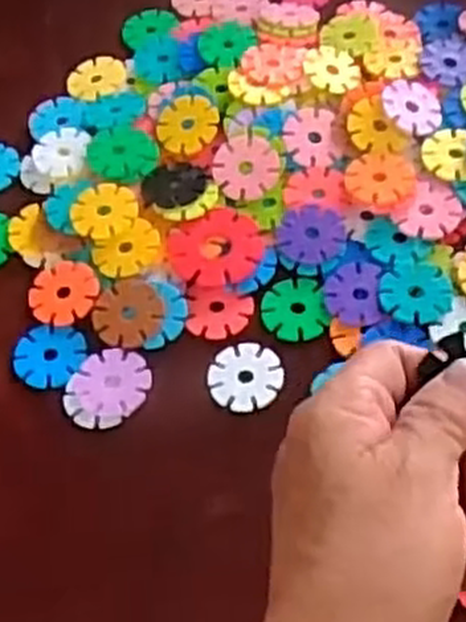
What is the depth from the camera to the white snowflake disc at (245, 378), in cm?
39.0
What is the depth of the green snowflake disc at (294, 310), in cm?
40.9
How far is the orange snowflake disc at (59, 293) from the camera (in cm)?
42.0
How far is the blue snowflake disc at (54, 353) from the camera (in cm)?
40.7
